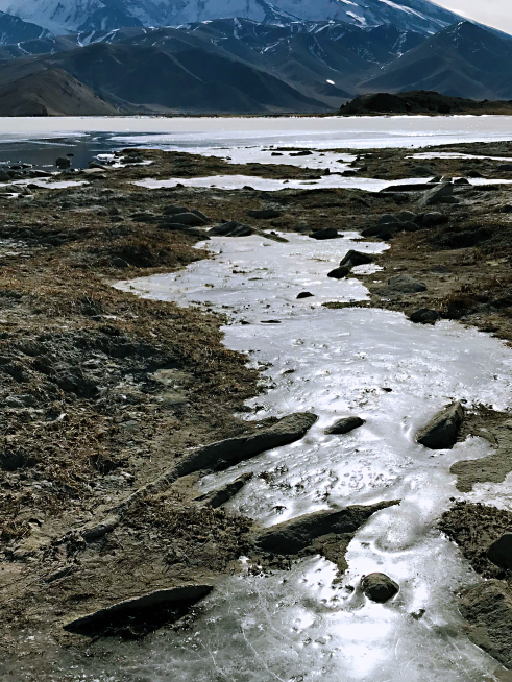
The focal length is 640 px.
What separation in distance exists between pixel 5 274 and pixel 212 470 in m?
13.6

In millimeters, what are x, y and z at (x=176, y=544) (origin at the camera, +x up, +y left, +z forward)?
(-2552, 988, 7973)

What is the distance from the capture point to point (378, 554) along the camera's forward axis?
25.4 feet

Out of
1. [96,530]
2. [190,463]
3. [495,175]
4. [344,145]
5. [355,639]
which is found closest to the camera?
[355,639]

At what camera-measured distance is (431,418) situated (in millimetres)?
11014

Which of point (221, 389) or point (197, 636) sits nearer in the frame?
point (197, 636)

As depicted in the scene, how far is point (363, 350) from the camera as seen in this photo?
46.7 ft

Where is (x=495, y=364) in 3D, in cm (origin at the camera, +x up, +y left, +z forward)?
(-51, -514, 1361)

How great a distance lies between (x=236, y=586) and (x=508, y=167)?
149 ft

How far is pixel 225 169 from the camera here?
180ft

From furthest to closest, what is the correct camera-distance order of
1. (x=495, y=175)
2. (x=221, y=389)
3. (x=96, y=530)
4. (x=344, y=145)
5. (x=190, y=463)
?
(x=344, y=145), (x=495, y=175), (x=221, y=389), (x=190, y=463), (x=96, y=530)

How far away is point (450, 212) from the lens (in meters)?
28.9

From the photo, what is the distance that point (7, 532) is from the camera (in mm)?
8076

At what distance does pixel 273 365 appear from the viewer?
1370cm

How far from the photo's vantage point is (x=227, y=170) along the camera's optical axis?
178ft

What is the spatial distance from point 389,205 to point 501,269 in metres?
14.9

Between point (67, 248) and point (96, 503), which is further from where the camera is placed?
point (67, 248)

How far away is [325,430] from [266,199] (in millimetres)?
29496

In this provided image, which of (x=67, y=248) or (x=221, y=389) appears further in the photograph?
(x=67, y=248)

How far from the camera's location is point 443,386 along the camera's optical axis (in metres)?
12.4

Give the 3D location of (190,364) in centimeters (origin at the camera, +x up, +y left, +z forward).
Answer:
(-50, 136, 1344)

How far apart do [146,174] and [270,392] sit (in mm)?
42694

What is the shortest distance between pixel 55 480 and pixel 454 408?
6538mm
